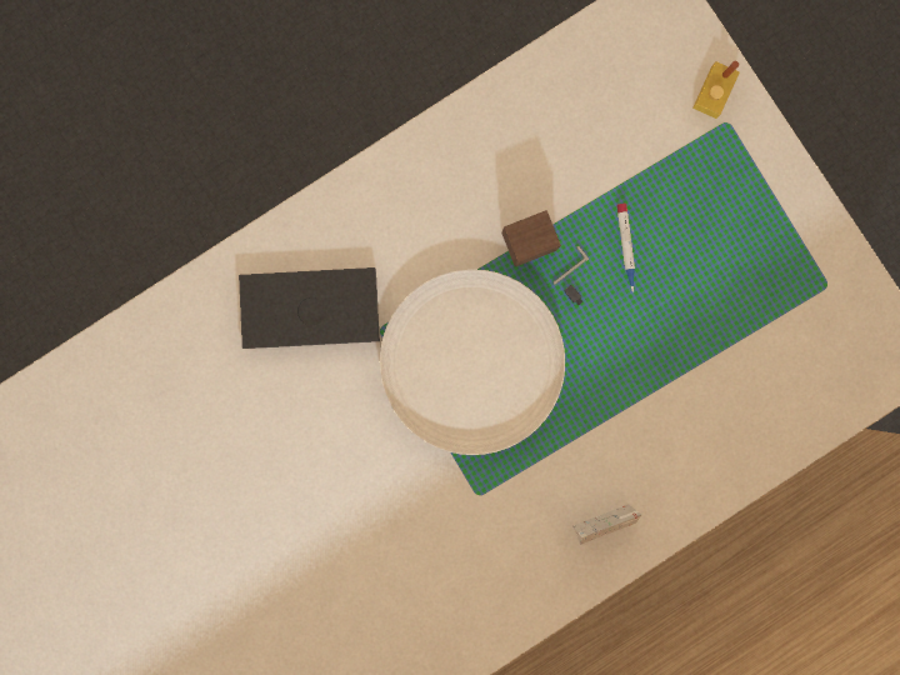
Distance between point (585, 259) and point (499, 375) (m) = 0.198 meters
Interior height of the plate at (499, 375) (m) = 0.020 meters
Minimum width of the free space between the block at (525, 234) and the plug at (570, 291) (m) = 0.051 meters
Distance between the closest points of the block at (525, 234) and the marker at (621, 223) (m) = 0.090 meters
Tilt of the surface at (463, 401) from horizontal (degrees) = 0 deg
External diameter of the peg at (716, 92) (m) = 0.018 meters
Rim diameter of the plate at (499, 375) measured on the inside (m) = 0.246 meters
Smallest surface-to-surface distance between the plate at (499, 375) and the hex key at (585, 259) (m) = 0.033 meters
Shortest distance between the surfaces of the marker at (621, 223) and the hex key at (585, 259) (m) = 0.046 meters
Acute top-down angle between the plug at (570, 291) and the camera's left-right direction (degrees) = 51 deg
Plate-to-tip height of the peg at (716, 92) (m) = 0.009 meters
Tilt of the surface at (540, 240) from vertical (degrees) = 90 deg
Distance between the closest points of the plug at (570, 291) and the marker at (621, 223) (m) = 0.068 meters
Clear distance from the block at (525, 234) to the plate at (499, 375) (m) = 0.019 meters
